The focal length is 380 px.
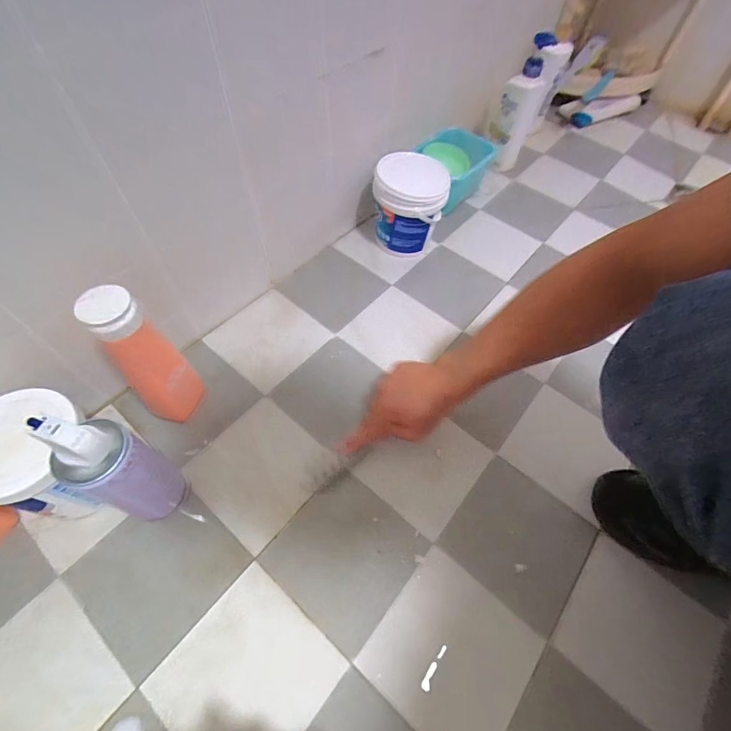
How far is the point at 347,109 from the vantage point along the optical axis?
706mm

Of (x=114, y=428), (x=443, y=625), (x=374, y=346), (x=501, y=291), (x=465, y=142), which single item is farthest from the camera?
(x=465, y=142)

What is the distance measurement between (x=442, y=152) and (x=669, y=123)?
0.768 metres

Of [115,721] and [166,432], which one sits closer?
[115,721]

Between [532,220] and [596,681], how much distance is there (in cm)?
78.0

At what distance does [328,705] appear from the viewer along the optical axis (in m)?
0.379

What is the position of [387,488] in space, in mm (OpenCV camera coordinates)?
(28, 158, 491)

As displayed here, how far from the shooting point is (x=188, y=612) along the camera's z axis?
41.5 cm

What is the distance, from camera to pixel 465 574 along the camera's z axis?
1.469 feet

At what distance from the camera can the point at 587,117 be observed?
1.023 meters

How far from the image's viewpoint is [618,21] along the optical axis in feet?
3.301

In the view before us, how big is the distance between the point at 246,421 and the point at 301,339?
16.6cm

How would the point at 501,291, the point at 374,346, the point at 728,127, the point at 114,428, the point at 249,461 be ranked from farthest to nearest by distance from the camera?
the point at 728,127
the point at 501,291
the point at 374,346
the point at 249,461
the point at 114,428

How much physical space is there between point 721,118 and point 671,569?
1242 millimetres

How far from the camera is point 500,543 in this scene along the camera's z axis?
1.529ft

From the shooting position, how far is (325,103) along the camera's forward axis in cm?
66.8

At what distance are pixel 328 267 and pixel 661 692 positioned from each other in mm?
713

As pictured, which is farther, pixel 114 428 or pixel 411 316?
pixel 411 316

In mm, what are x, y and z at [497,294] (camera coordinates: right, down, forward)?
(242, -130, 701)

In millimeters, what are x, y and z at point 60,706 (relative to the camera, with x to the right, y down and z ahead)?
(-297, 332, 371)

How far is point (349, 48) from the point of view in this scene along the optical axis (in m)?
0.496

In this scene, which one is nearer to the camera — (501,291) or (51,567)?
(51,567)

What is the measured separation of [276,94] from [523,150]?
1.951 feet
